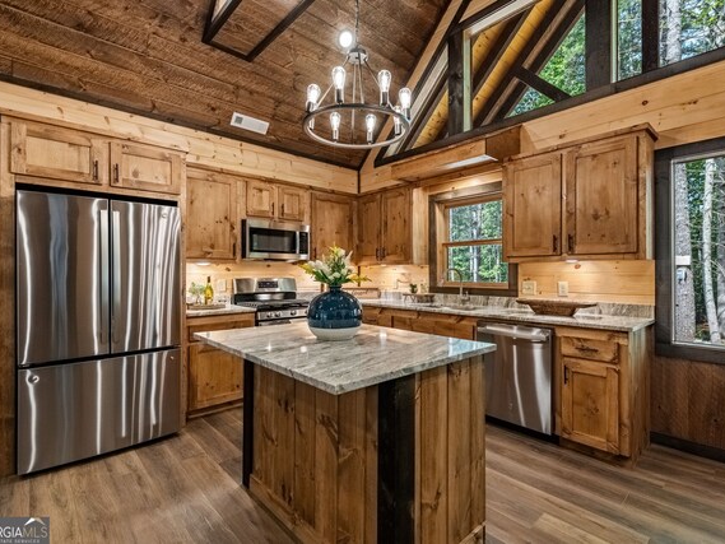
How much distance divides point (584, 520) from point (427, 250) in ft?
10.3

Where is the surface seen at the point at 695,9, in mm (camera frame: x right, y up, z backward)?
(2486, 1961, -2885)

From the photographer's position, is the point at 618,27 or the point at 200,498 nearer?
the point at 200,498

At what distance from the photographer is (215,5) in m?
3.41

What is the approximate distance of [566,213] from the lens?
3.15 metres

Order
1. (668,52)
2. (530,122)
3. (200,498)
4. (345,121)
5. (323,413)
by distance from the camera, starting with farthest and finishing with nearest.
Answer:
(345,121) > (530,122) > (668,52) > (200,498) > (323,413)

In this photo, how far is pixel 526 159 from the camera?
3.42 metres

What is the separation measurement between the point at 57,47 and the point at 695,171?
16.2 feet

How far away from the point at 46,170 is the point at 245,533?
263 cm

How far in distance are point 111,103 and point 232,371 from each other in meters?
2.66

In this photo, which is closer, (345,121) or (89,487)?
(89,487)

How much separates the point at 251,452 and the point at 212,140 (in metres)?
3.30

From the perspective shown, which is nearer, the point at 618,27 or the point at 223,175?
the point at 618,27

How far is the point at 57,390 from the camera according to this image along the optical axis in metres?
2.70

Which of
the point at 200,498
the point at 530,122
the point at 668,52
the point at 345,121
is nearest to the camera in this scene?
the point at 200,498

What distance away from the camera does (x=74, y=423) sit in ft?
9.00

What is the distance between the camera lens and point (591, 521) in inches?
79.2

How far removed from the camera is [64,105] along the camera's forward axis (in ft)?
11.3

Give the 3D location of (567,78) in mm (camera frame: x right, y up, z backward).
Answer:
(1918, 1809, -3647)

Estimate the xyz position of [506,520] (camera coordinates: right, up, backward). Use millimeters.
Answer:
(755, -1302, -2055)

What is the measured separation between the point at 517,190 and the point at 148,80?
11.4ft

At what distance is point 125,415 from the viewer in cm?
295

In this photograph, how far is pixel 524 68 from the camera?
400cm
